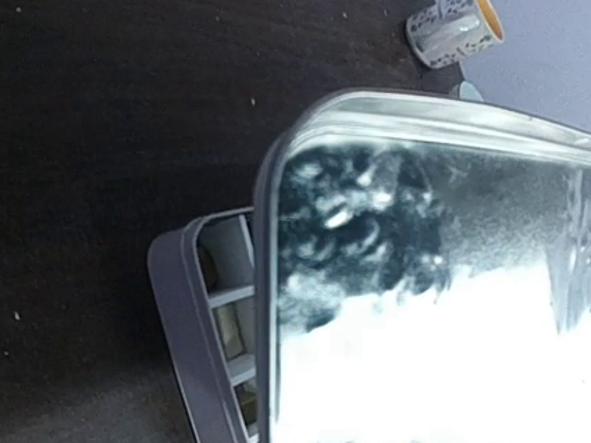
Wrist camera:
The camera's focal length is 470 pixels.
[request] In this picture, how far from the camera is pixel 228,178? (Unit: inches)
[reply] 13.8 inches
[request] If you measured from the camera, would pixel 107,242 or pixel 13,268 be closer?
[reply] Pixel 13,268
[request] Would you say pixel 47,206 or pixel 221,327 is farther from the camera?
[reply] Pixel 221,327
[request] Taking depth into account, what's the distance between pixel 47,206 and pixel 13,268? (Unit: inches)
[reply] 1.7 inches
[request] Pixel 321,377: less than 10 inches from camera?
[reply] Yes
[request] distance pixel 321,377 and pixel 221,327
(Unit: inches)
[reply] 7.7 inches
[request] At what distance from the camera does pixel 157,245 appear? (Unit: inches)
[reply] 11.0 inches
